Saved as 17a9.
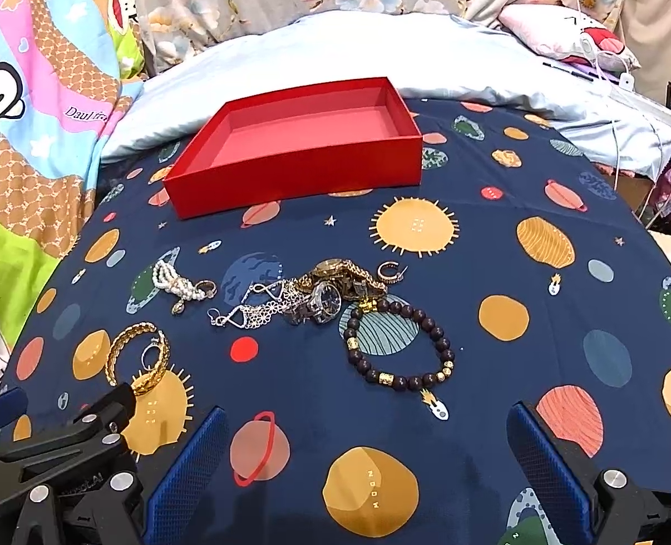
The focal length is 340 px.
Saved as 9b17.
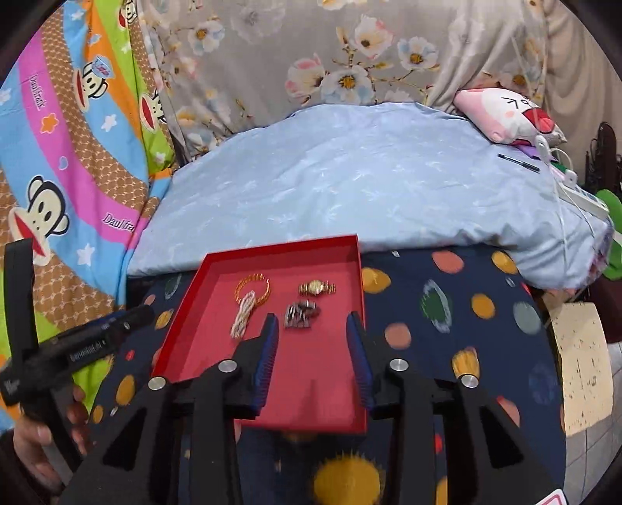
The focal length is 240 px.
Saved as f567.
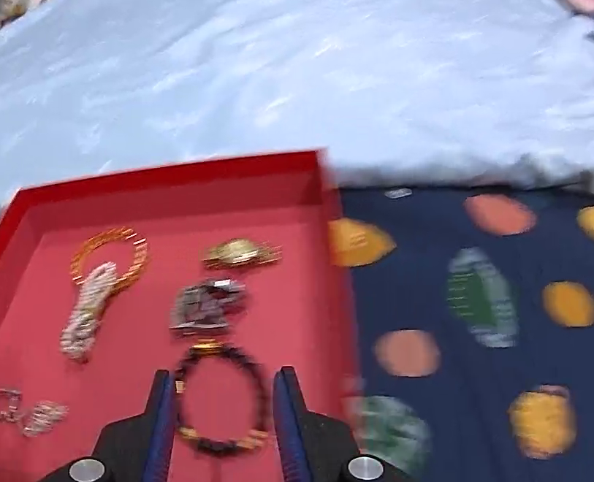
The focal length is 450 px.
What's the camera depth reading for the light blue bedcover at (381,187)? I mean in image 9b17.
Looks like 43.1 cm.
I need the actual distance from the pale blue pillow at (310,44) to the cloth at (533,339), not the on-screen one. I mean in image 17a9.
Roughly 96.0 cm in a straight line.
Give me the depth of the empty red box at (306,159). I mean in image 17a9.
The camera is 28.8 cm from the empty red box at (306,159).
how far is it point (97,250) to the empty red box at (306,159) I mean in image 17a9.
Estimated: 26.4 cm.
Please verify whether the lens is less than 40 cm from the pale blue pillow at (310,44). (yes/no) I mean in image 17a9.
no
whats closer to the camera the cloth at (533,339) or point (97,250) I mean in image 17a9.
Should be the cloth at (533,339).
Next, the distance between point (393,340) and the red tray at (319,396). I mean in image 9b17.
My estimate is 10.2 cm.
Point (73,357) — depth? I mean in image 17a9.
Looks like 22.8 cm.
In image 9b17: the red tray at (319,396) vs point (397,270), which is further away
Probably point (397,270).
